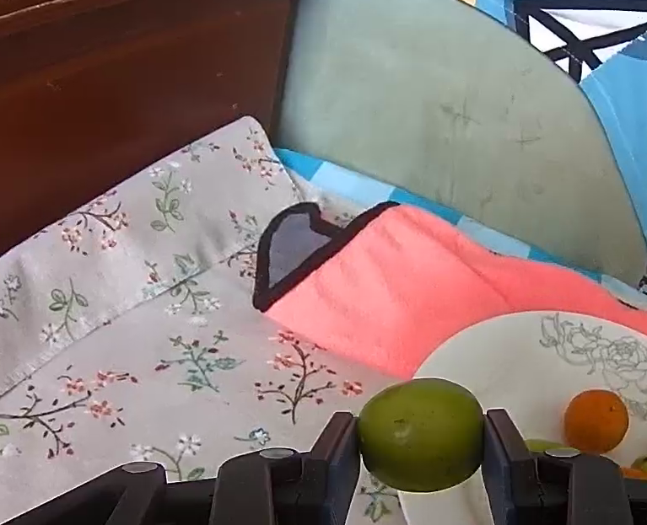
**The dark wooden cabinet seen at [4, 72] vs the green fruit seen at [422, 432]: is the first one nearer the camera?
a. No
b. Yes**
a. No

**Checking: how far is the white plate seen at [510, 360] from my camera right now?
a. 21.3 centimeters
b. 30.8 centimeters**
b. 30.8 centimeters

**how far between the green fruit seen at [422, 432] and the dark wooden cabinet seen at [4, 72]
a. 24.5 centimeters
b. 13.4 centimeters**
a. 24.5 centimeters

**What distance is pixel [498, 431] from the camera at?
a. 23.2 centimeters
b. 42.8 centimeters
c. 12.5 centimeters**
c. 12.5 centimeters

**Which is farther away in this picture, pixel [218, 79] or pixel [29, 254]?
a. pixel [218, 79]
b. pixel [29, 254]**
a. pixel [218, 79]

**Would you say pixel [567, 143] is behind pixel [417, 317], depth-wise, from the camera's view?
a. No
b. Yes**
b. Yes

